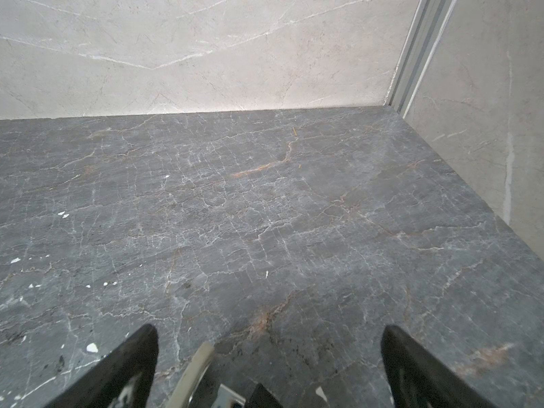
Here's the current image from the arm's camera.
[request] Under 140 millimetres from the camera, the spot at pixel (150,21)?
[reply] No
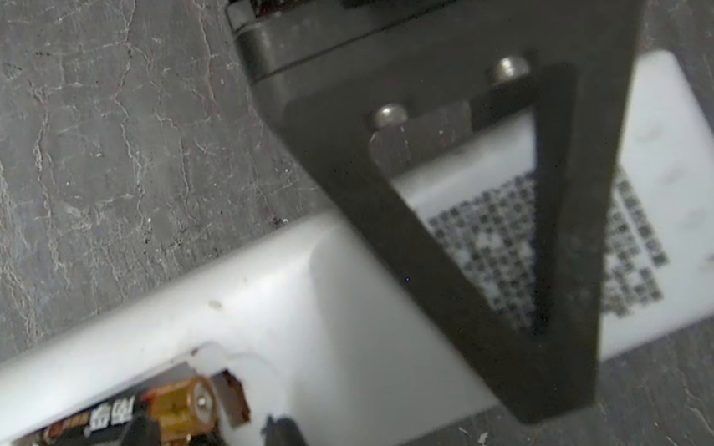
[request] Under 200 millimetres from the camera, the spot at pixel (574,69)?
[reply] Yes
